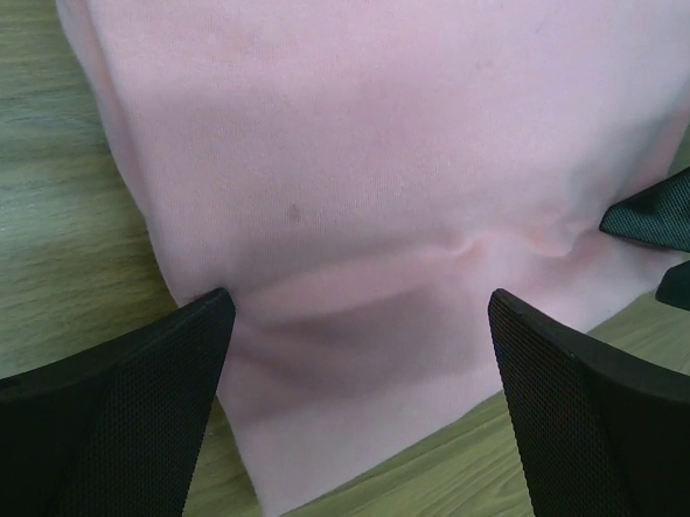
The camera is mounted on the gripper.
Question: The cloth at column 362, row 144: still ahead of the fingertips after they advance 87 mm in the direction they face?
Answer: no

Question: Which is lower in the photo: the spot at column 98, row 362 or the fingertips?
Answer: the spot at column 98, row 362

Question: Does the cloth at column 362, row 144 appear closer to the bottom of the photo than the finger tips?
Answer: no

